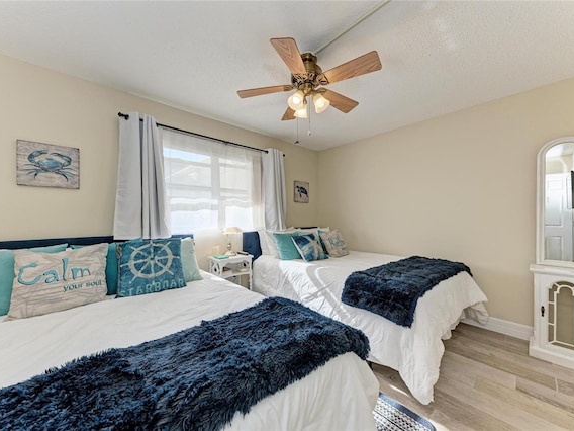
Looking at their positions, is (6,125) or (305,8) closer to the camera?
(305,8)

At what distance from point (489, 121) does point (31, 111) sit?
441 cm

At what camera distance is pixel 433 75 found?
86.4 inches

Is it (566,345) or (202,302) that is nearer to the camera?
(202,302)

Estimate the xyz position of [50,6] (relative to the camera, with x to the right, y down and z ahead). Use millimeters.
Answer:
(-1422, -1250, 1362)

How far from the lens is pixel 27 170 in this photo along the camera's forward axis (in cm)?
182

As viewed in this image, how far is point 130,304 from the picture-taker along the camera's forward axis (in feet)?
5.13

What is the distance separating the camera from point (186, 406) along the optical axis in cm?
72

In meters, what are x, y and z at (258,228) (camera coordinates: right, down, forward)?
(-0.43, 0.19, 3.50)

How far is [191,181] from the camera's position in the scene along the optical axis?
279cm

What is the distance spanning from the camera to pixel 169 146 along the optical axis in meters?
2.59

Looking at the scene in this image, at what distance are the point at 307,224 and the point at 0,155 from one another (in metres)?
3.73

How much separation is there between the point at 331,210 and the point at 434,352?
2.80 meters

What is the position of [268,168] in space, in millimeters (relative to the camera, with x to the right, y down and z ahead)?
(-288, -701, 3540)

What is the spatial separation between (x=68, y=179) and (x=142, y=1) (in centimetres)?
156

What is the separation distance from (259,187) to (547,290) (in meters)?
3.24

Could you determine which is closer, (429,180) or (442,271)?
(442,271)

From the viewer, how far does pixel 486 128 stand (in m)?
2.75

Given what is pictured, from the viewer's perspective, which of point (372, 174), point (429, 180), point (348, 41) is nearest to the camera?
point (348, 41)

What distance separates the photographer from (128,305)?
155cm

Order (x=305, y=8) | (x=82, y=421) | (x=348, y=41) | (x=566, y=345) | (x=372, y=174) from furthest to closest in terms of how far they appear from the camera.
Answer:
1. (x=372, y=174)
2. (x=566, y=345)
3. (x=348, y=41)
4. (x=305, y=8)
5. (x=82, y=421)

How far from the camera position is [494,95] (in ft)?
8.54

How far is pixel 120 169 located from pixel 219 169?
3.67ft
